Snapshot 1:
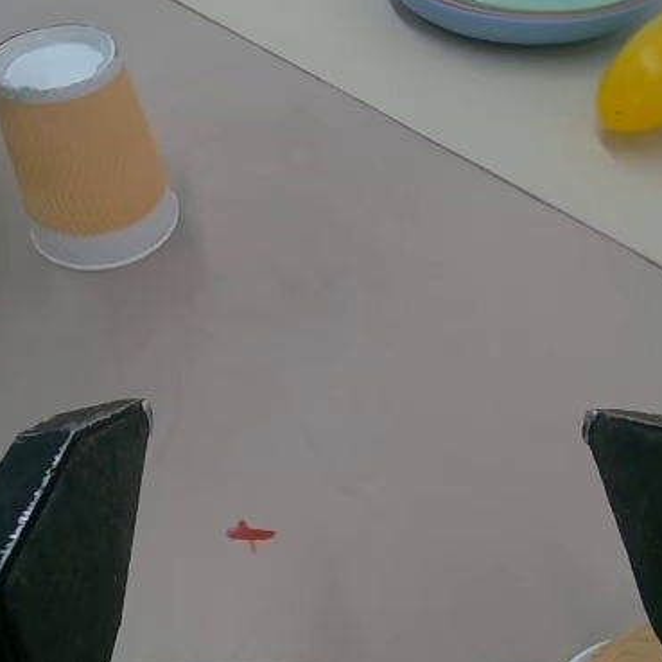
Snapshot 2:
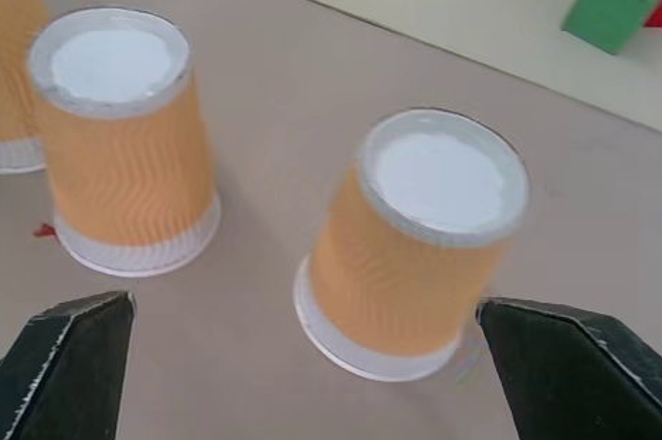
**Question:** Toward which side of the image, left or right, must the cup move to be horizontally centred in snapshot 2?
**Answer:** Left

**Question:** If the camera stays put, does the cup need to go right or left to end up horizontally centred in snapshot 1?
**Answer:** Right

